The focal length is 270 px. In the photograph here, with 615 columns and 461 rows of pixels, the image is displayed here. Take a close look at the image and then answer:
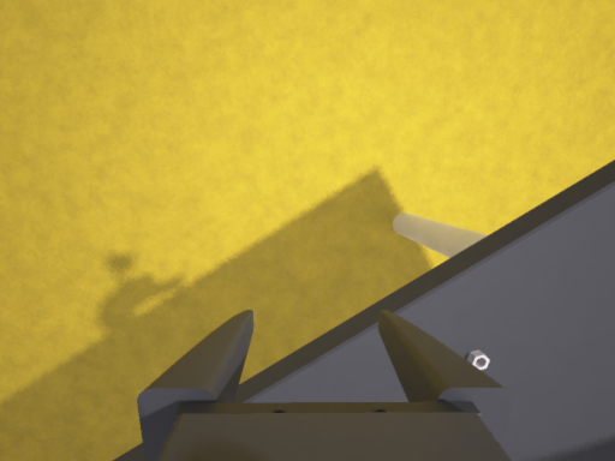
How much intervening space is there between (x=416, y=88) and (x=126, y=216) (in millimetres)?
1203

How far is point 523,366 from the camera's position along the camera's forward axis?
226 millimetres

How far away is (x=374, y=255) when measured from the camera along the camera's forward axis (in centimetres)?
111.0

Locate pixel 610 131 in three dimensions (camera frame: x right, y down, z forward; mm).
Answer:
(1228, -401, 1076)

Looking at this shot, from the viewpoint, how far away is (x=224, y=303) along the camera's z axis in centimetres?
110.7

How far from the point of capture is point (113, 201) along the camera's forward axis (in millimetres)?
1007

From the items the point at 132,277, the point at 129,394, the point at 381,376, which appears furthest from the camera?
the point at 129,394

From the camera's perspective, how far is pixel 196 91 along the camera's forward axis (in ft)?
3.14

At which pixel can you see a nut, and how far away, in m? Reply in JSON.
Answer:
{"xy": [481, 361], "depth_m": 0.220}

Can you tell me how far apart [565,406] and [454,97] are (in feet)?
3.53

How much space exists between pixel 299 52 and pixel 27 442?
1.99m

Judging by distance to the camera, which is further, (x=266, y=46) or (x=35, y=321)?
(x=35, y=321)

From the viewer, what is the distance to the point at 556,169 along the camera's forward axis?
3.581ft

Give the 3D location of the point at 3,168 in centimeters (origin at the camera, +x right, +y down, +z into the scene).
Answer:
(-110.2, -22.4, 96.3)

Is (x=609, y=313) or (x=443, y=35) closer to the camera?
(x=609, y=313)

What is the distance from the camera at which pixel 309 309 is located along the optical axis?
1.14m

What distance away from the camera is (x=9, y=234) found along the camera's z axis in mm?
1005

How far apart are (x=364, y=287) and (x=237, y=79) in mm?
946
